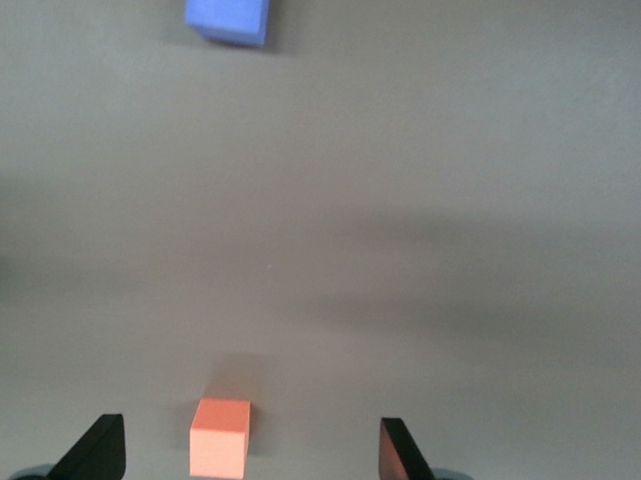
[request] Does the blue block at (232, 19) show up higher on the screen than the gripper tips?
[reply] yes
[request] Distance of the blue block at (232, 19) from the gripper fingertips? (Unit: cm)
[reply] 31.4 cm
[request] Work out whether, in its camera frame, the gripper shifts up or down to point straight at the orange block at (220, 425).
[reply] down
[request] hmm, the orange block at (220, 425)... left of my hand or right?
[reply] left
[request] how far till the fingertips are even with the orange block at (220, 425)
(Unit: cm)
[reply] 30.6 cm
